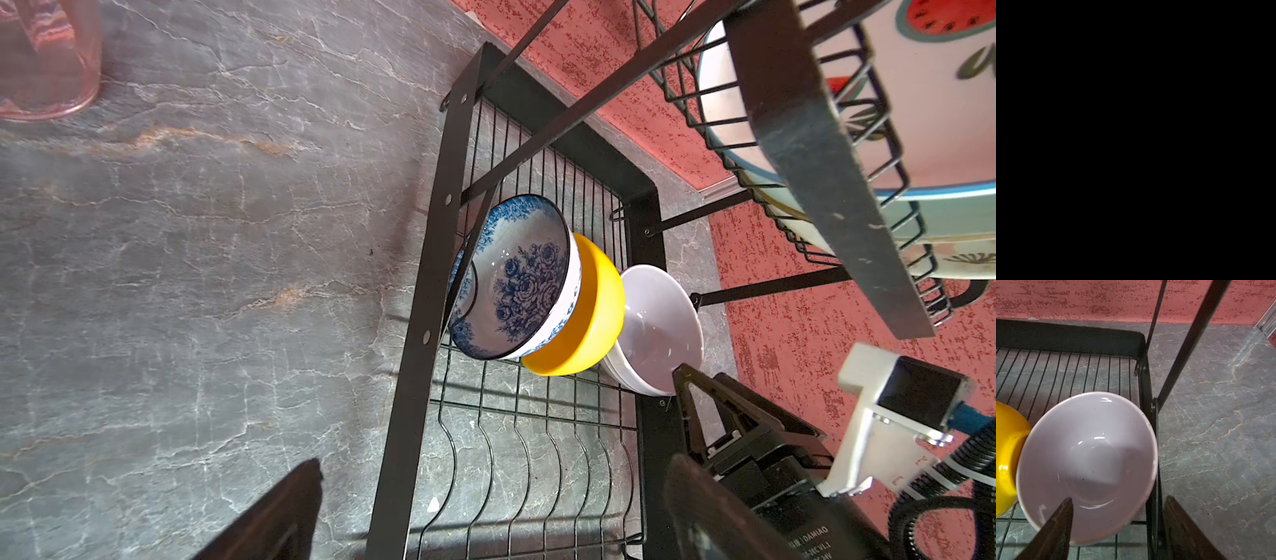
The planar move that aligns the end effector with the dish rack @ column 1045, row 332 is 11.1 cm to the left and 8.7 cm up.
The forward distance from the fingertips along the tool axis to the dish rack @ column 1045, row 332 is 22.3 cm.
